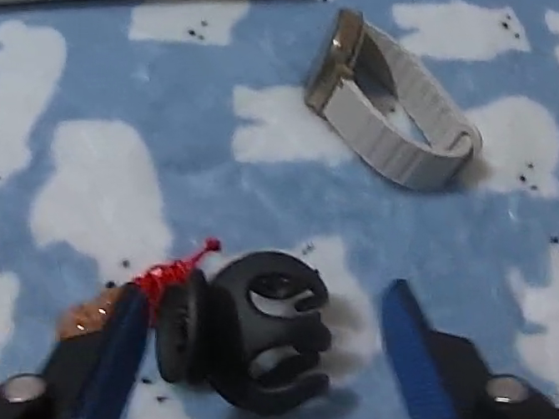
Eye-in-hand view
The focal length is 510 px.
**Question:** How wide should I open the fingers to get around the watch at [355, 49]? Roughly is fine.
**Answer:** 7cm

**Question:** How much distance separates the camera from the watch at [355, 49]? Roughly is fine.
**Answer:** 19cm

